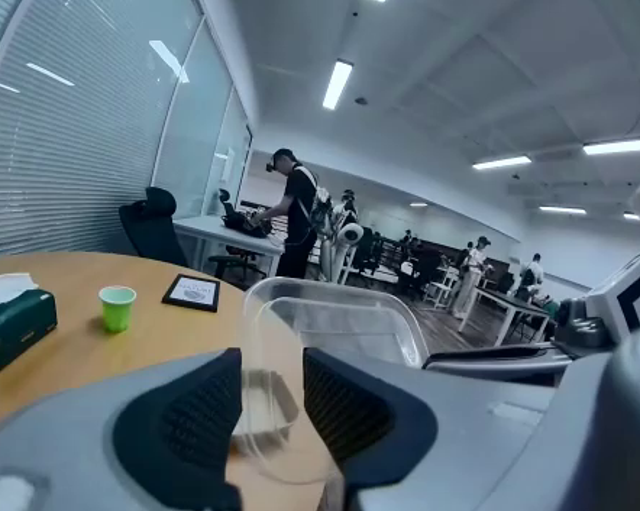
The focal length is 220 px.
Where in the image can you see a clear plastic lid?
[330,329]

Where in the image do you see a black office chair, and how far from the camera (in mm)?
[151, 219], 989 mm

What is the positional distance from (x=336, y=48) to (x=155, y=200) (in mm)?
3184

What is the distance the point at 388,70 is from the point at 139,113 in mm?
3449

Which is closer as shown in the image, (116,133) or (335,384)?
(335,384)

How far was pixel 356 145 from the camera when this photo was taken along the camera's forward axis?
4246mm

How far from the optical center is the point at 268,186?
4540 millimetres

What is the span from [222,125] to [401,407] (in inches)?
111.30

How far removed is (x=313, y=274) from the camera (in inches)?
155.91

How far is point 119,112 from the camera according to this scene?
654 mm

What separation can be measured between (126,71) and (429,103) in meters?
4.260

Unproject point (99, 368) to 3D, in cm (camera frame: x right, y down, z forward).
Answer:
(-33.8, 19.3, 21.7)

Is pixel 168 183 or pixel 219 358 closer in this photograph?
pixel 219 358

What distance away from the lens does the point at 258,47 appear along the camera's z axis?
2205 millimetres

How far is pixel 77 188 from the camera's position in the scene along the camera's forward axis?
55.6 cm

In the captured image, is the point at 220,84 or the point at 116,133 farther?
the point at 220,84

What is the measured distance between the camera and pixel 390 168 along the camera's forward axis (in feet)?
14.603

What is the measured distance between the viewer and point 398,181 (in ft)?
14.910

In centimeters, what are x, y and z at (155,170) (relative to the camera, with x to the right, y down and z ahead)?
(-107.5, -58.1, 113.3)
